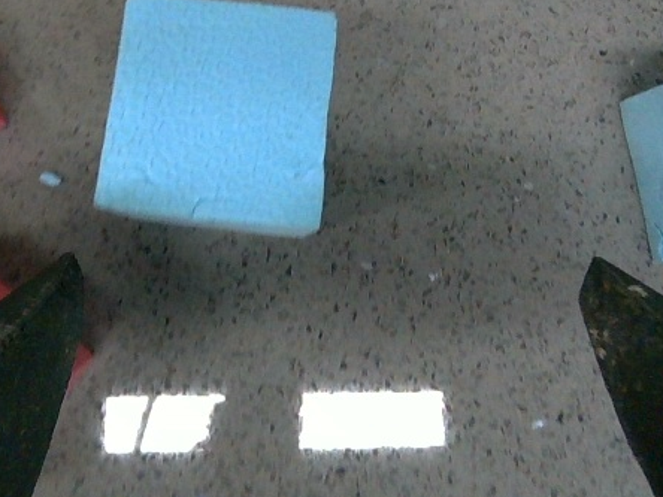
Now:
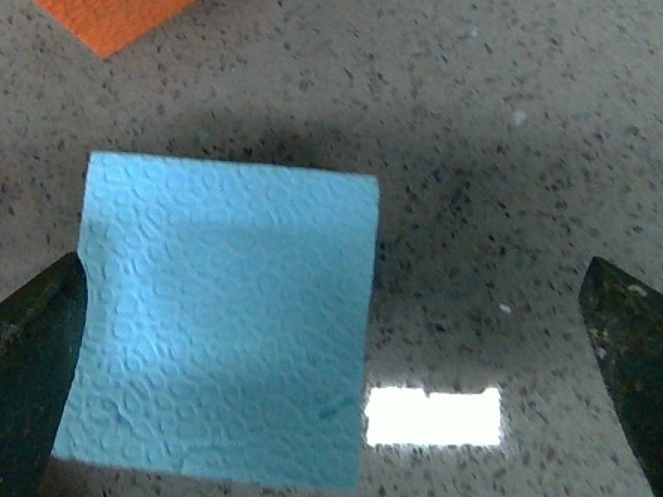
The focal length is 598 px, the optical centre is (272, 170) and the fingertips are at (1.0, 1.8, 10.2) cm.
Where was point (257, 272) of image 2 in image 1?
[250, 76]
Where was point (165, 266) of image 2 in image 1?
[182, 71]
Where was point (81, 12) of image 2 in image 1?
out of view
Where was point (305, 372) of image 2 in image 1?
[284, 145]
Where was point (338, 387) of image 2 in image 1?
[307, 154]
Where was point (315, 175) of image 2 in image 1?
[292, 11]
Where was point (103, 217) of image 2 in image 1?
[137, 36]
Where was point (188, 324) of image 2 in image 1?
[199, 113]
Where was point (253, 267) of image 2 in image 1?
[247, 72]
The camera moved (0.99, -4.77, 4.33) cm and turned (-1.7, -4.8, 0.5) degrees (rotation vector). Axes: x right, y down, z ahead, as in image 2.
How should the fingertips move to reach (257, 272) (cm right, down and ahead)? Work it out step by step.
In image 1: (250, 76)
Lens distortion: small
Corrected for the turn = (250, 76) rotated by (1.7, 4.8, -0.5) degrees = (299, 58)
Parallax in y = 58 - 272 = -214 px
Pixels from centre = 58 - 170 = -112 px
Depth = (focal length * move down - pixels from centre * move ahead) / parallax = (598 * (-4.77) - (-112) * 4.33) / (-214) = (-2852.46 - (-484.96)) / (-214) = -2367.5 / (-214) = 11.1 cm
Right of the camera = (x - centre x) * depth / focal length = (257 - 272) * 11.1 / 598 = -0.3 cm
Down from the camera = (y - centre y) * depth / focal length = (272 - 170) * 11.1 / 598 = 1.9 cm
From the fingertips = (right, down, depth) - fingertips = (-0.3, 1.9, 11.1) - (1.0, 1.8, 10.2) = (-1.3, 0.1, 0.9) cm
Would closing now pinch that exact spot? maybe
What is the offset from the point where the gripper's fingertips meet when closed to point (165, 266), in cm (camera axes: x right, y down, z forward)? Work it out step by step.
In image 1: (182, 71)
Lens distortion: small
Corrected for the turn = (182, 71) rotated by (1.7, 4.8, -0.5) degrees = (231, 54)
Parallax in y = 54 - 266 = -212 px
Pixels from centre = 54 - 170 = -116 px
Depth = (focal length * move down - pixels from centre * move ahead) / parallax = (598 * (-4.77) - (-116) * 4.33) / (-212) = (-2852.46 - (-502.28)) / (-212) = -2350.18 / (-212) = 11.1 cm
Right of the camera = (x - centre x) * depth / focal length = (165 - 272) * 11.1 / 598 = -2.0 cm
Down from the camera = (y - centre y) * depth / focal length = (266 - 170) * 11.1 / 598 = 1.8 cm
From the fingertips = (right, down, depth) - fingertips = (-2.0, 1.8, 11.1) - (1.0, 1.8, 10.2) = (-3.0, 0.0, 0.9) cm
Would closing now pinch that exact spot? maybe
